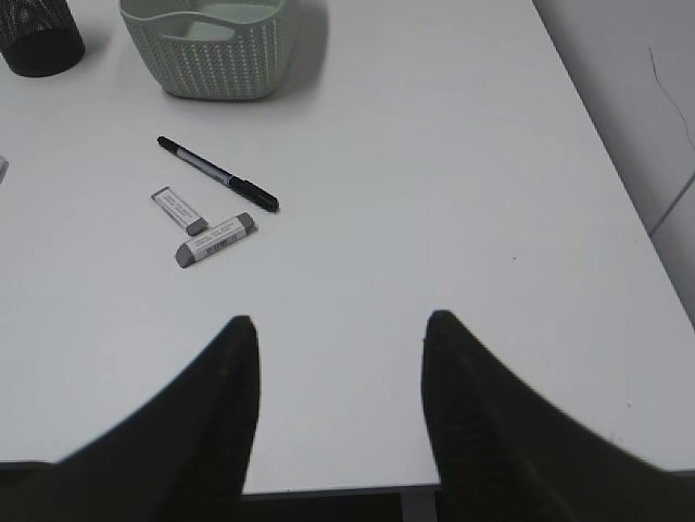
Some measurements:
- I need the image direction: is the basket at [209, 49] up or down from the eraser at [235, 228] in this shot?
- Up.
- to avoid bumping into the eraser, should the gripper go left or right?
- Right.
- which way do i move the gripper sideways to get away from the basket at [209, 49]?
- Right.
